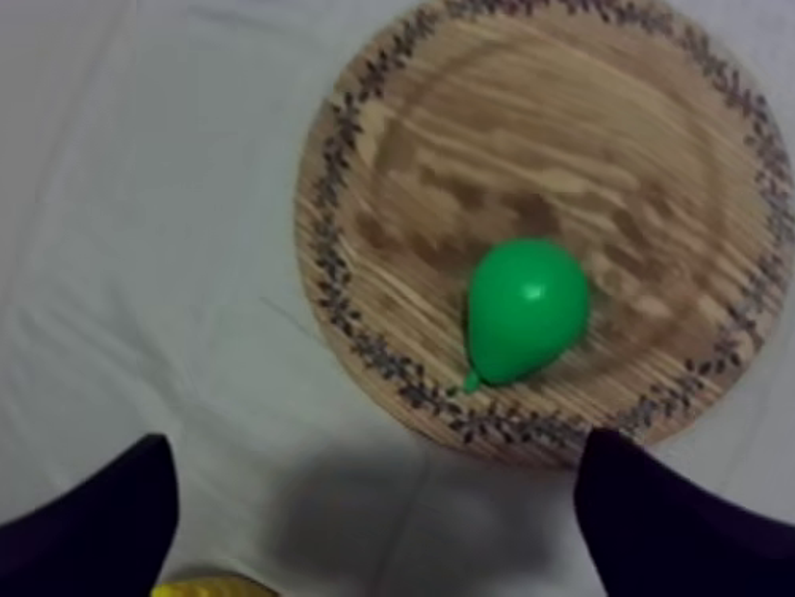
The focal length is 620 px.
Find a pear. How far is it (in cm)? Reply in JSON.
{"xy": [526, 310], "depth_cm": 33.0}
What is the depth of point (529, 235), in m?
0.380
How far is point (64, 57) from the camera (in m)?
0.442
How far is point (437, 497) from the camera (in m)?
0.390
